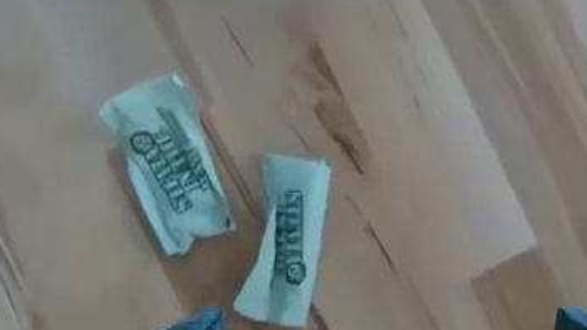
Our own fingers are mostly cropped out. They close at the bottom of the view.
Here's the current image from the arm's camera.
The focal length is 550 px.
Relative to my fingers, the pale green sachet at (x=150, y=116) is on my left.
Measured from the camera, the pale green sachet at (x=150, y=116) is 19.4 centimeters away.
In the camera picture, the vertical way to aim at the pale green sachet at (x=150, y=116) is up.
